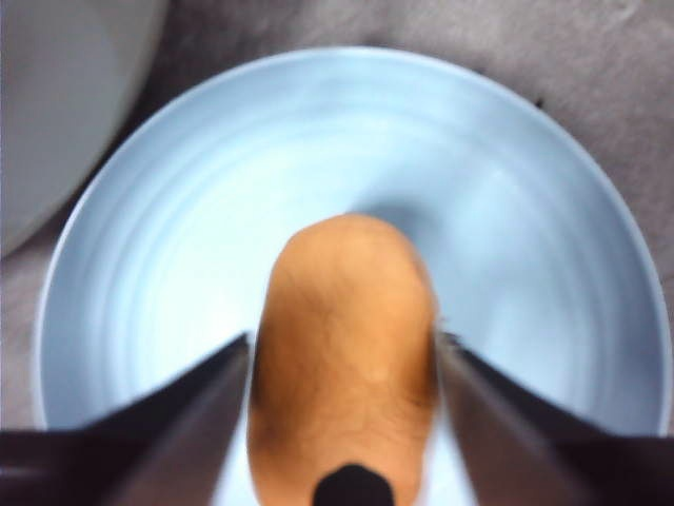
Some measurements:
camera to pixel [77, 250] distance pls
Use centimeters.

It's roughly 16.1 centimeters from the lens.

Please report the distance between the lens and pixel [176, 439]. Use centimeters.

Maybe 8.4 centimeters.

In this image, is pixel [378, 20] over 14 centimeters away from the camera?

Yes.

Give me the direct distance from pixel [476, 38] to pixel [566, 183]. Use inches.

Best guess: 2.5 inches.

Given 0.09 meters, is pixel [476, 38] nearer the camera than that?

No.

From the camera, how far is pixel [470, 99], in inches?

Estimated at 6.0 inches.

